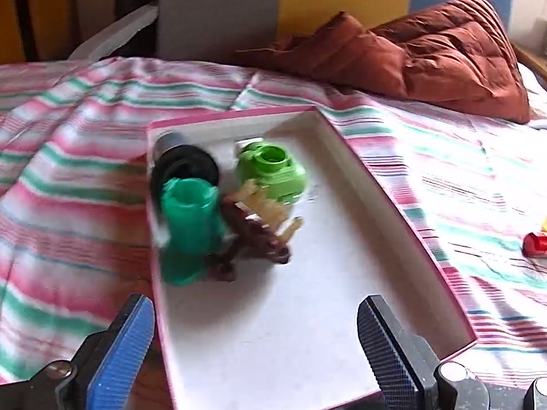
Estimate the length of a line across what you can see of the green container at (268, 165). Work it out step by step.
Real span ~ 6.2 cm
Edge pixels: (241, 151), (304, 189)
Apparent span = sqrt((304 - 241)**2 + (189 - 151)**2) = 74 px
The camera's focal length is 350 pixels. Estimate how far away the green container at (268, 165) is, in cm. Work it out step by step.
Depth = focal length * real span / apparent span = 350 * 6.2 / 74 = 29.3 cm
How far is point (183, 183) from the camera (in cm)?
23.6
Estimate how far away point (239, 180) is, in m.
0.297
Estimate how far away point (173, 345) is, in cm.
20.7
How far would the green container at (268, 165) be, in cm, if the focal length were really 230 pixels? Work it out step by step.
Depth = focal length * real span / apparent span = 230 * 6.2 / 74 = 19.3 cm
